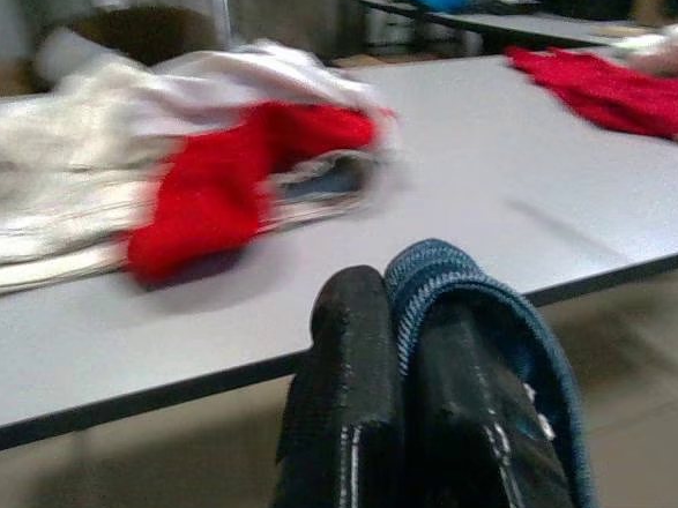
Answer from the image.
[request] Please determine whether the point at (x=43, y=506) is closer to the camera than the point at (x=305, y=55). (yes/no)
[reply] no
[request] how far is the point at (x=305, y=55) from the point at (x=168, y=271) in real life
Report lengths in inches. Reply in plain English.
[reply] Measured point to point, the point at (x=168, y=271) and the point at (x=305, y=55) are 10.4 in apart.
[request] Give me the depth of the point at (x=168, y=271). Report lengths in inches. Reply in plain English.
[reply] Measured from the camera, the point at (x=168, y=271) is 11.8 in away.
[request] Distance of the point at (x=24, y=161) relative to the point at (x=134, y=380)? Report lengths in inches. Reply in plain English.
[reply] From the point at (x=134, y=380) to the point at (x=24, y=161) it is 9.5 in.
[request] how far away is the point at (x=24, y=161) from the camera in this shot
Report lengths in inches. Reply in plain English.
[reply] The distance between the camera and the point at (x=24, y=161) comes out to 14.6 in.
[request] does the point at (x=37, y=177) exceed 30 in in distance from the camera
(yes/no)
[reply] no
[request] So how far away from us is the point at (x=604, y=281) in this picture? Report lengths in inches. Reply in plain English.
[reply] From where the picture was taken, the point at (x=604, y=281) is about 12.1 in away.
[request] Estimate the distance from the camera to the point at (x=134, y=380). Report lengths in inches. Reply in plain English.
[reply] The z-distance from the camera to the point at (x=134, y=380) is 9.1 in.
